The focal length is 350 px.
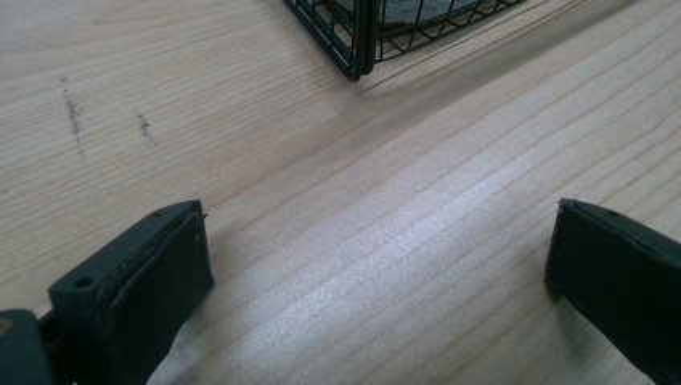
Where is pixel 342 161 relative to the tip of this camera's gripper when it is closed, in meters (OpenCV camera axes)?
(-0.009, -0.017, 0.000)

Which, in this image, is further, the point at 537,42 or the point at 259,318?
the point at 537,42

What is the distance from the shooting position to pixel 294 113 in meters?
0.122

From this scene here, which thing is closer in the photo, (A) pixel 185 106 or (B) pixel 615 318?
(B) pixel 615 318

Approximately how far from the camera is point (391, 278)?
9.6 centimetres

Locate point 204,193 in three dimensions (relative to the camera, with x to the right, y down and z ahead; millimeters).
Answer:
(-42, 0, 107)

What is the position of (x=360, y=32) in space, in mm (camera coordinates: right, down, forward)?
(6, -47, 102)

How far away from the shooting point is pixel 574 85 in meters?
0.127

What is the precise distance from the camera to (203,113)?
12.1 centimetres

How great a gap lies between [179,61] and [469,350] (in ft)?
0.453

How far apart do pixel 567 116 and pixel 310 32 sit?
9.8 centimetres

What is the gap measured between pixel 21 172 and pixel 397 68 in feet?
0.433

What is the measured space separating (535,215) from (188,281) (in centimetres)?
9.7

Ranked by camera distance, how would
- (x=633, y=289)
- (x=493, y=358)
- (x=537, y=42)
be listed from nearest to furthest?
1. (x=633, y=289)
2. (x=493, y=358)
3. (x=537, y=42)

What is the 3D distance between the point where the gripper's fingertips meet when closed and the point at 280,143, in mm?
38

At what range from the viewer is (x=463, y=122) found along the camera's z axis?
0.120 m

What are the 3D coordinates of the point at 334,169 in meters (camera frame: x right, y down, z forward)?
(-0.001, -0.007, 0.111)

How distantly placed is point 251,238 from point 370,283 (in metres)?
0.036

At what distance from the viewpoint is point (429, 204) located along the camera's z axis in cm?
10.6

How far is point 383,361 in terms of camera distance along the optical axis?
8.7cm

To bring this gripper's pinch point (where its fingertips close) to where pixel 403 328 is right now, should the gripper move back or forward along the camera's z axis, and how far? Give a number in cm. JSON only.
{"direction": "back", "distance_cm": 2.2}

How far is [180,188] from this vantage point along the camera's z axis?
10.8 cm

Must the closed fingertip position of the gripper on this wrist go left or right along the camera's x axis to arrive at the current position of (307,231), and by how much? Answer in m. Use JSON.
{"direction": "left", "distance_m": 0.020}

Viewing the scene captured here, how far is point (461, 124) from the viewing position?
0.392 feet

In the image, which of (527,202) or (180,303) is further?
(527,202)

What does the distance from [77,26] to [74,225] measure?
92mm

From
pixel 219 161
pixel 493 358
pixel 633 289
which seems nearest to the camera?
pixel 633 289
